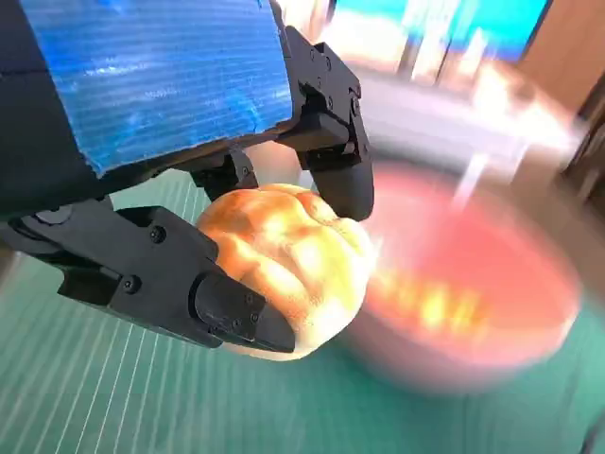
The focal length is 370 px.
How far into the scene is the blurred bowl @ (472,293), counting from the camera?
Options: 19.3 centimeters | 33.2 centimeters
33.2 centimeters

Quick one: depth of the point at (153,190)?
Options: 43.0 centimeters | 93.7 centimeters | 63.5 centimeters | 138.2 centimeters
43.0 centimeters

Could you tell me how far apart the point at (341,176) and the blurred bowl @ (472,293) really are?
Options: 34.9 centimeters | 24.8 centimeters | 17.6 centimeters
24.8 centimeters

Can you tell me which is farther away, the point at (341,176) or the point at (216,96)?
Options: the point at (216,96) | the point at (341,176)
the point at (341,176)

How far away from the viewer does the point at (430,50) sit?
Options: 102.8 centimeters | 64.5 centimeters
102.8 centimeters

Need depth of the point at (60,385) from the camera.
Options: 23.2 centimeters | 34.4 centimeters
23.2 centimeters

